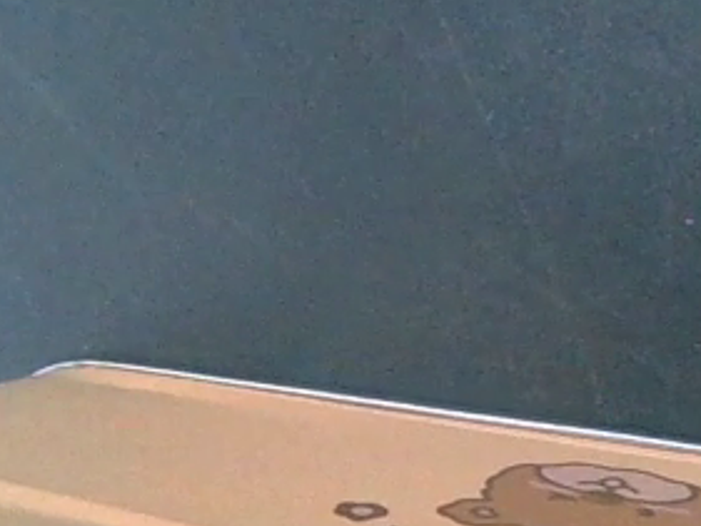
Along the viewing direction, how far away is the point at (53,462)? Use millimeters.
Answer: 91
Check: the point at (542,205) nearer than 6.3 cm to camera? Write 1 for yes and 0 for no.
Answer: 0
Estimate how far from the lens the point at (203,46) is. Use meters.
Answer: 0.128
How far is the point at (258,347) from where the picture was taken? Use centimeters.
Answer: 12.7
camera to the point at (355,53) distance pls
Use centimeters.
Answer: 12.0
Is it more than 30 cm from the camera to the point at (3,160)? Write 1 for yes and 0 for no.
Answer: 0
